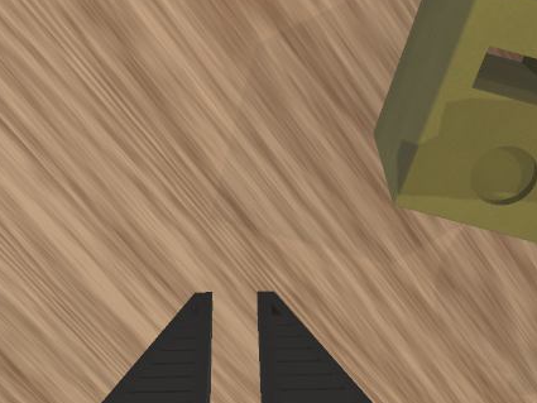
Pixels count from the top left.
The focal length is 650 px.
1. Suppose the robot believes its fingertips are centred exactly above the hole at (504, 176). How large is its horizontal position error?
approximately 3.2 inches
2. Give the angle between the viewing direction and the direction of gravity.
approximately 28 deg
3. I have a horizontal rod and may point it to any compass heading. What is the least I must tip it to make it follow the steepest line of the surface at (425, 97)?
approximately 90 deg
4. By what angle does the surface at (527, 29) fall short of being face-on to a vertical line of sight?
approximately 0 deg
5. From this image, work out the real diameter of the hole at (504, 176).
approximately 0.8 inches
